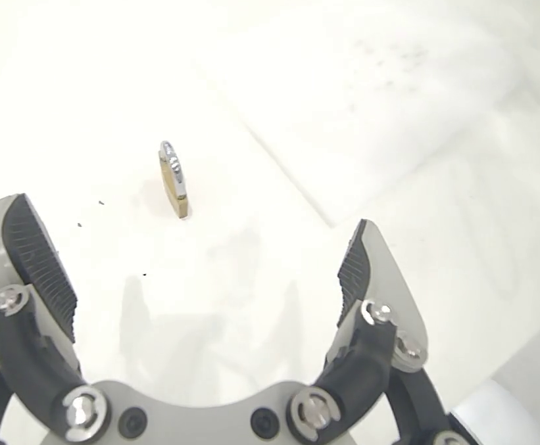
> How do the point at 508,188 and the lock at 173,179 compare, which is closer to the camera?
A: the point at 508,188
B: the lock at 173,179
B
> Which of the point at 522,167 or the point at 226,113 is the shorter distance from the camera?
A: the point at 522,167
B: the point at 226,113
B
> Give the 3D distance separating the point at 508,188 and the lock at 173,179.
A: 47.7 centimetres
B: 30.5 centimetres
B
> What depth would a depth sensor at the camera report for the point at 101,63?
A: 14.6 centimetres
B: 25.8 centimetres
C: 45.3 centimetres
B
> distance from camera to the point at 350,114?
A: 45.4 centimetres
B: 20.1 centimetres
C: 30.2 centimetres
C
> How far back from the lens is the point at 517,272?
A: 8.3 centimetres
B: 15.8 centimetres
C: 56.9 centimetres
D: 29.9 centimetres
D
> How far is the point at 505,136 from me, looking through this camera?
A: 317.5 centimetres
B: 150.5 centimetres
C: 71.3 centimetres
D: 33.8 centimetres
D
